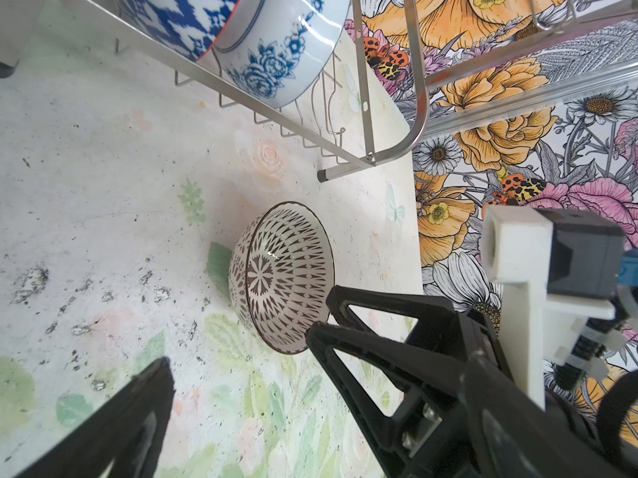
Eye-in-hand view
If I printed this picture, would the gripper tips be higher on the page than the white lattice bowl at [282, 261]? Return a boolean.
False

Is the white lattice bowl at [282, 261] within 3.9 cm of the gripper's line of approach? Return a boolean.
False

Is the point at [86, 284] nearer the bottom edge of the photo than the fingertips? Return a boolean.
False

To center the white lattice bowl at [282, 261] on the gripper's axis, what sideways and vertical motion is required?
Left: 3.5 cm; down: 8.9 cm

